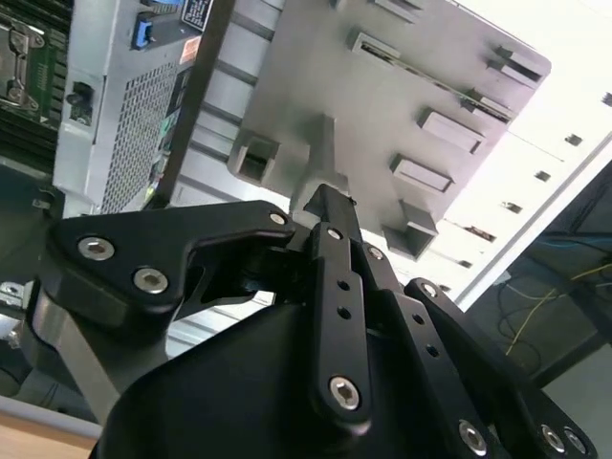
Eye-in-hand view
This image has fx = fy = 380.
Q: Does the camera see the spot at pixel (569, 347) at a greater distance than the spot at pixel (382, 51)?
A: Yes
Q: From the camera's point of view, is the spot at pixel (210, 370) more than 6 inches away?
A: No
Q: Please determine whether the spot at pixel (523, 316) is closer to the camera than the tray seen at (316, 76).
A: No
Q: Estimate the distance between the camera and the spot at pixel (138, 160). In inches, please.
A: 10.6 inches
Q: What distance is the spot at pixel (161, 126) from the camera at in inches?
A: 11.5 inches
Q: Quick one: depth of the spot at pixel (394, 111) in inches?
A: 12.9 inches
